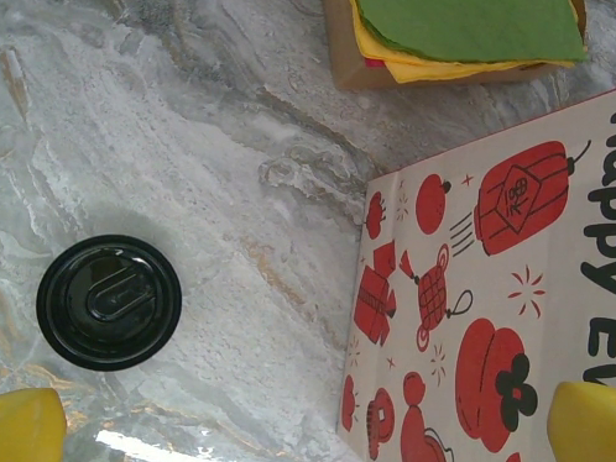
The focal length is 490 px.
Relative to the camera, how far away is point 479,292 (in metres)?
0.235

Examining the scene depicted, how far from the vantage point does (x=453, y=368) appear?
247mm

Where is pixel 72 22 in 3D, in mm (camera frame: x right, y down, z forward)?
(-169, -150, 342)

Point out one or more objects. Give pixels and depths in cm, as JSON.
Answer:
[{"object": "loose black lid", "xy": [109, 304], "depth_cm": 33.1}]

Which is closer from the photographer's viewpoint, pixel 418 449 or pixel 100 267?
pixel 418 449

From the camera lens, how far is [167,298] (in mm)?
334

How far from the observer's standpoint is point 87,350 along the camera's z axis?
12.44 inches

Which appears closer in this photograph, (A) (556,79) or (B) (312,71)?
(B) (312,71)

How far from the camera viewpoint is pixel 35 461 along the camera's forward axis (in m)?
0.083

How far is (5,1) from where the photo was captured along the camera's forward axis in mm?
329

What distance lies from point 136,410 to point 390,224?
0.228 m

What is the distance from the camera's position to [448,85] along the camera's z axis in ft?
1.423

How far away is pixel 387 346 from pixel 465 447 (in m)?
0.103

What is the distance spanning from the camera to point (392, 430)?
0.996 ft

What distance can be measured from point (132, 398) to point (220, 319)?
3.29 inches

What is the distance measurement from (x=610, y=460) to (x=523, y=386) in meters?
0.129

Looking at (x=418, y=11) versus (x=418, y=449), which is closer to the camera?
(x=418, y=449)

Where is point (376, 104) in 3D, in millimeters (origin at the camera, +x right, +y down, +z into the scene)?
(58, -107, 412)
